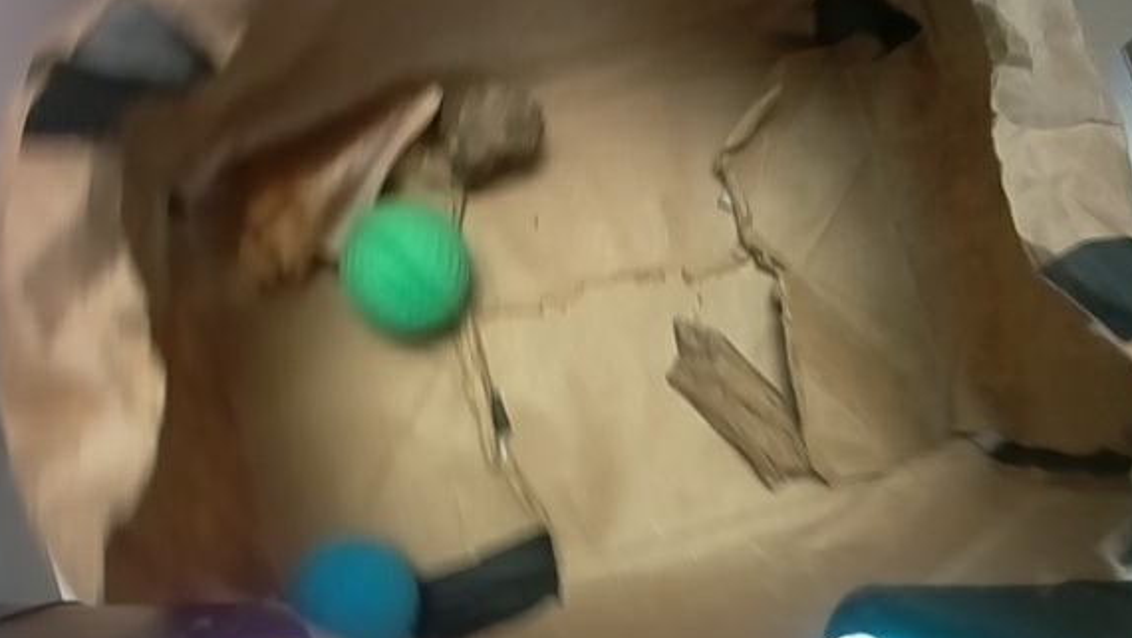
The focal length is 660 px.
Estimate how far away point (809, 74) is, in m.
0.224
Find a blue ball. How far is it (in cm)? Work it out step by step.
Location: (354, 591)
Edges: (295, 571), (417, 611)
Size in the image = √((417 - 295)² + (611 - 571)²) = 128 px
Actual size ≈ 3.9 cm
Depth = focal length × actual size / size in the image = 660 × 3.9 / 128 = 20.1 cm
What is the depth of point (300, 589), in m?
0.189
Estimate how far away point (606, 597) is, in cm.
21.8
